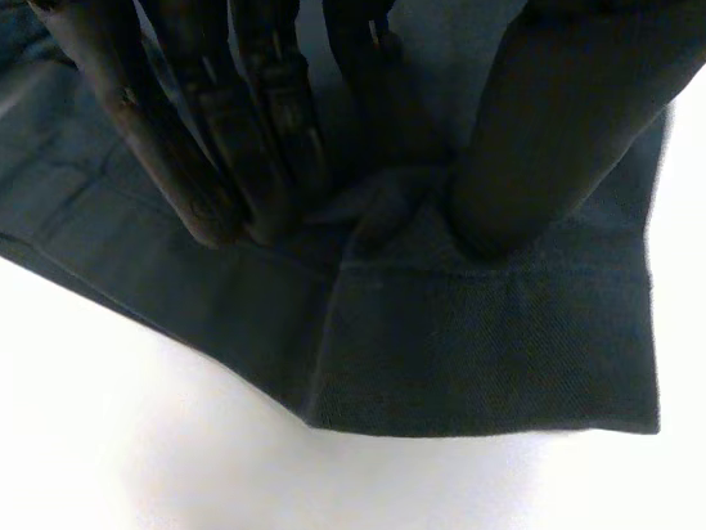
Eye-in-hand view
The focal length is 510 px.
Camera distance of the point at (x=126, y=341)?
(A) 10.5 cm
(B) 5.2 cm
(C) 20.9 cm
C
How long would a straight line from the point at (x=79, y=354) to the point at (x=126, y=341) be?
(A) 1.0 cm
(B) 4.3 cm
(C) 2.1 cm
C
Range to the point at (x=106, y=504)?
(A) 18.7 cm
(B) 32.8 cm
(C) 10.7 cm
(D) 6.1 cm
A
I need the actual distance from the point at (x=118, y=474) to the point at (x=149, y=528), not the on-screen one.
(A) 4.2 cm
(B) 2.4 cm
B
